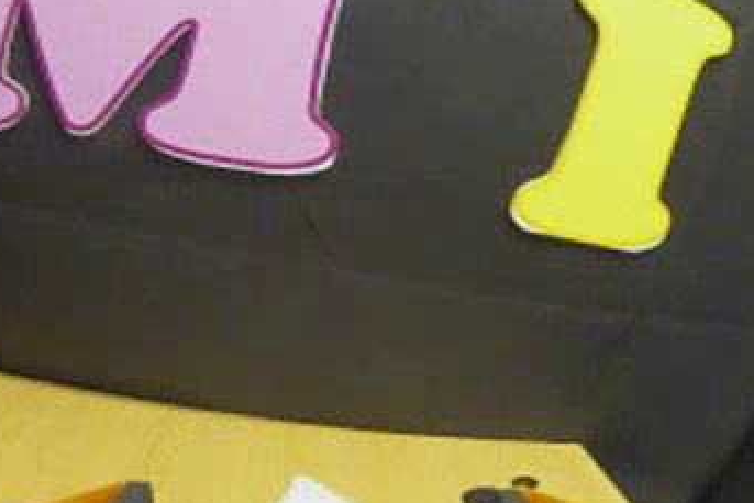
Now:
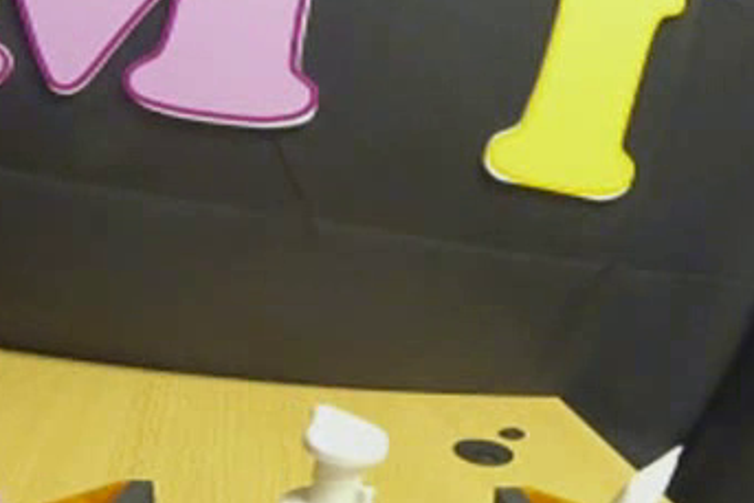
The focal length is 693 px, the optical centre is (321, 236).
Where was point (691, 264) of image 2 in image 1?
[726, 314]
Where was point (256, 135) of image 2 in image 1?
[274, 181]
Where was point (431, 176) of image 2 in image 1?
[455, 225]
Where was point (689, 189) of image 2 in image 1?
[728, 238]
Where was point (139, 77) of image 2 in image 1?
[155, 120]
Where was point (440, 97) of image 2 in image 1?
[466, 143]
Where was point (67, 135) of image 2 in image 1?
[83, 175]
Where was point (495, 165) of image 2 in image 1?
[522, 215]
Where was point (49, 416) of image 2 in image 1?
[57, 450]
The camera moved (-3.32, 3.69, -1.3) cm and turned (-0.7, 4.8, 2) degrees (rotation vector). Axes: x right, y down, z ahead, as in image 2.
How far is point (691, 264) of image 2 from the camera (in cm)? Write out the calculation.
Match in image 1: (726, 314)
Lens distortion: too large to triangulate
Estimated depth ≈ 69.0 cm
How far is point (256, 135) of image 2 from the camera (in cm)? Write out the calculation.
Match in image 1: (274, 181)
Lens distortion: too large to triangulate
Estimated depth ≈ 55.8 cm
